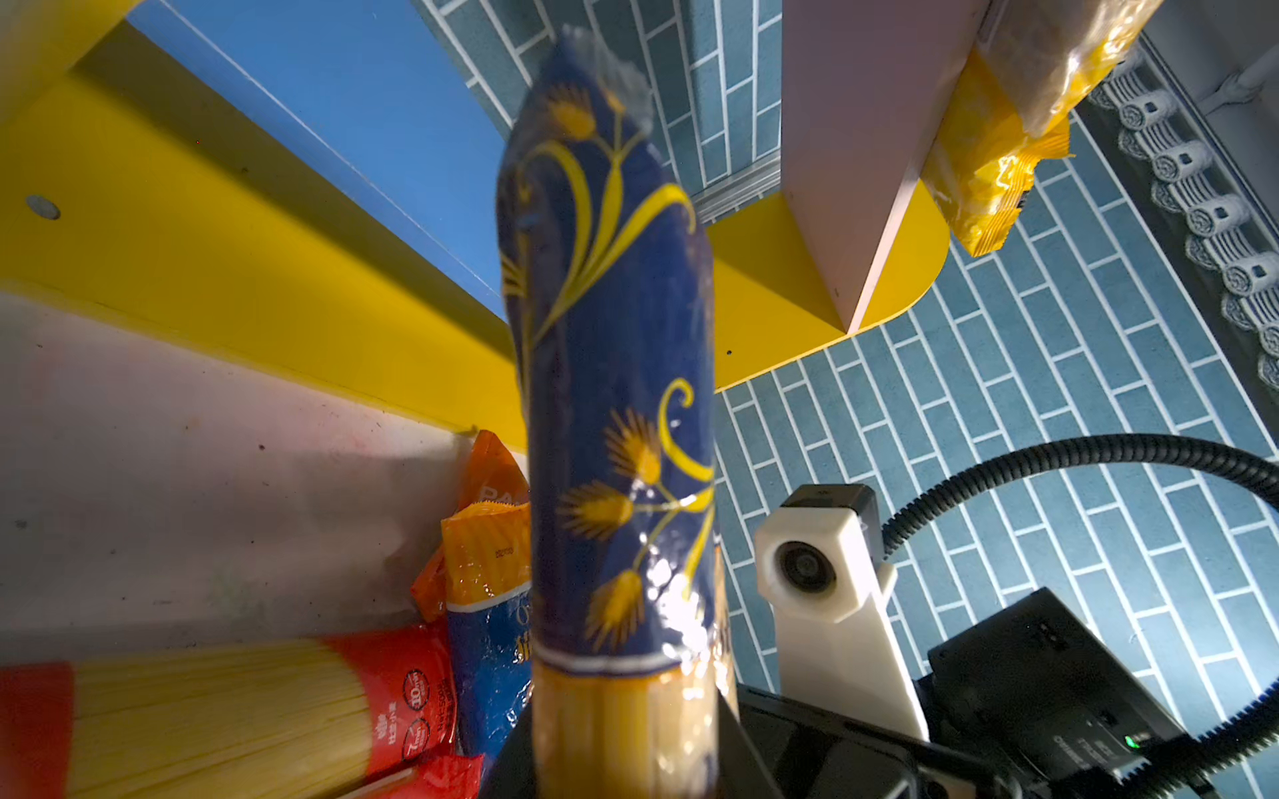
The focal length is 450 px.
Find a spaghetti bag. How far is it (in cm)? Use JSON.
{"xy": [601, 240], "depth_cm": 5.8}
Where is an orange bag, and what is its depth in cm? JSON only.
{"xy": [495, 481], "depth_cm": 39.8}
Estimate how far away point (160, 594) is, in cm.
19.3
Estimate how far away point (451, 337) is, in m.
0.460
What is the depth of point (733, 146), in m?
0.665
